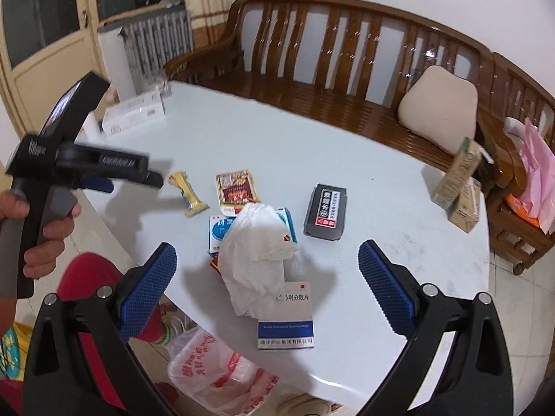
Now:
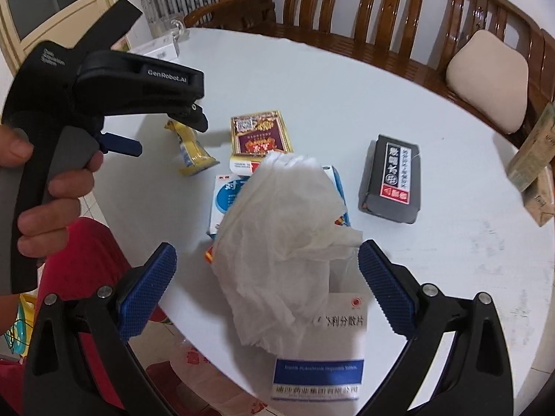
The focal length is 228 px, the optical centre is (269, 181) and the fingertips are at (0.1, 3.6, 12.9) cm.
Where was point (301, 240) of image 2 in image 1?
[266, 249]
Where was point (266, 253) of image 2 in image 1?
[248, 257]
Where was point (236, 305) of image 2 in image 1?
[232, 289]
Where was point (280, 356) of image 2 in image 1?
[260, 319]
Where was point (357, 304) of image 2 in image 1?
[303, 287]
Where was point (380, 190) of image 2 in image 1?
[315, 221]
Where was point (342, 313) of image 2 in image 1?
[295, 293]
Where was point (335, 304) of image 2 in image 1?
[289, 287]
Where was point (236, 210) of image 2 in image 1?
[230, 234]
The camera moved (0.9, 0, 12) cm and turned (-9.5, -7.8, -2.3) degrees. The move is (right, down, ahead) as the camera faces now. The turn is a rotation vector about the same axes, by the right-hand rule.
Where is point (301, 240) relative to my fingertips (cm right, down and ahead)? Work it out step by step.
In image 1: (266, 249)
Lens distortion: too large to triangulate
Depth by eye ≈ 11.8 cm
Right of the camera ≈ 1.7 cm
Down from the camera ≈ 3.2 cm
From the fingertips = (right, down, depth) - fingertips = (1.7, 3.2, 11.8) - (0.1, 3.6, 12.9) = (1.6, -0.4, -1.1) cm
Between the fingers? yes
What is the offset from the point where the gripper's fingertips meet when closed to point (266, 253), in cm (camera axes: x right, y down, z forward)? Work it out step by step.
In image 1: (248, 257)
Lens distortion: small
Corrected for the turn = (248, 257) rotated by (9.5, 7.8, 2.3) degrees = (277, 216)
Parallax in y = 216 - 253 = -37 px
Pixels from centre = 216 - 181 = 35 px
Depth = (focal length * move down - pixels from centre * move ahead) / parallax = (228 * 0 - 35 * 12) / (-37) = (0 - 420) / (-37) = -420 / (-37) = 11.4 cm
Right of the camera ≈ -0.2 cm
Down from the camera ≈ 3.8 cm
From the fingertips = (right, down, depth) - fingertips = (-0.2, 3.8, 11.4) - (0.1, 3.6, 12.9) = (-0.3, 0.2, -1.5) cm
Between the fingers? yes
